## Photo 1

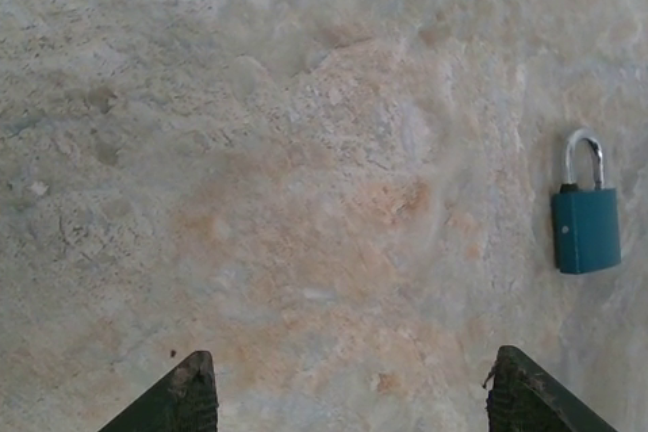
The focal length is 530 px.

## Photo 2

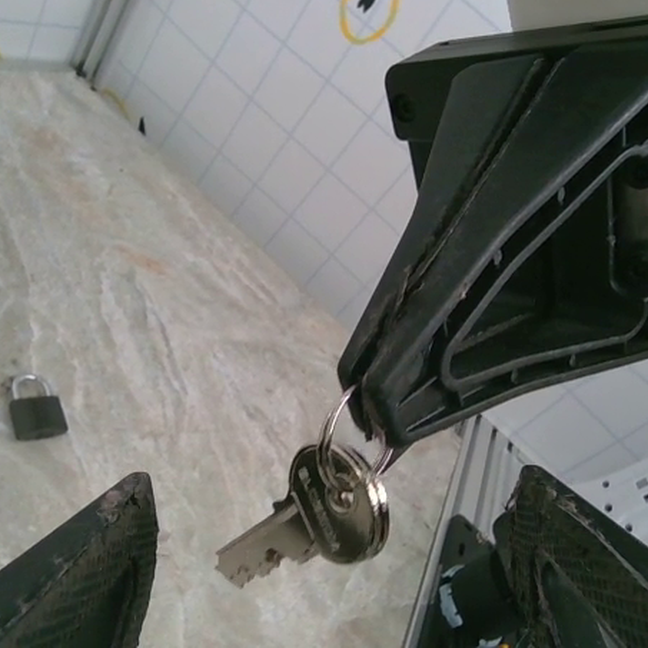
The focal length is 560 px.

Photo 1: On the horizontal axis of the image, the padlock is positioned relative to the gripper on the right.
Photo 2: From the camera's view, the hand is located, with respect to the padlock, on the right.
